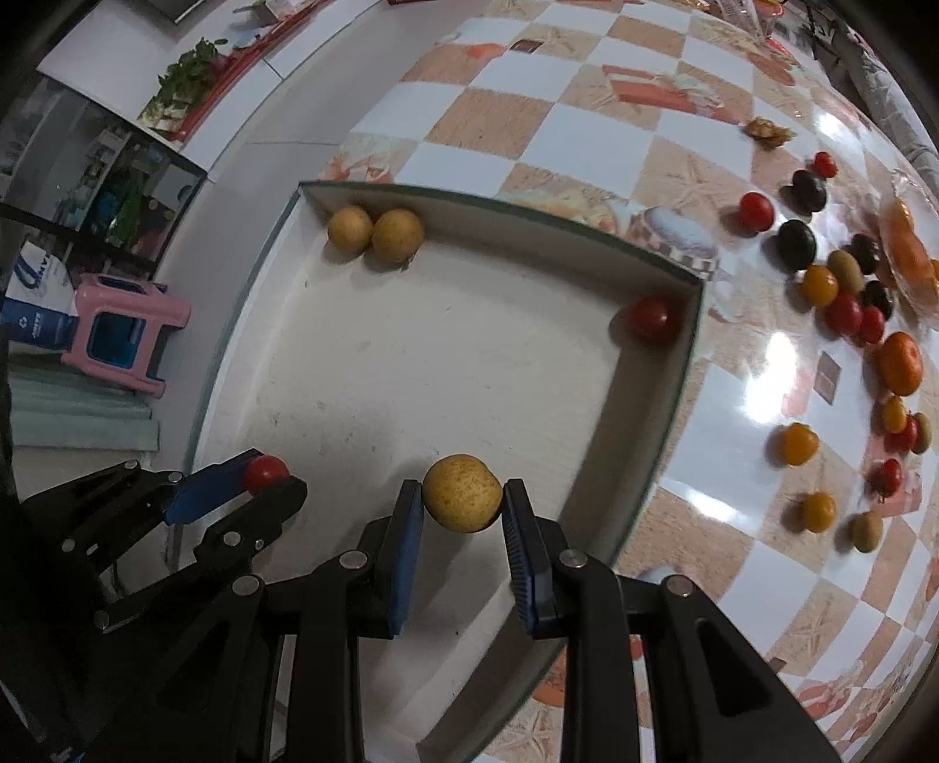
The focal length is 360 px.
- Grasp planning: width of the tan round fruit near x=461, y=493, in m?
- 0.023 m, roughly.
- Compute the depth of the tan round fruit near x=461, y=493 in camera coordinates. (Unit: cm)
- Its depth is about 11.0 cm.
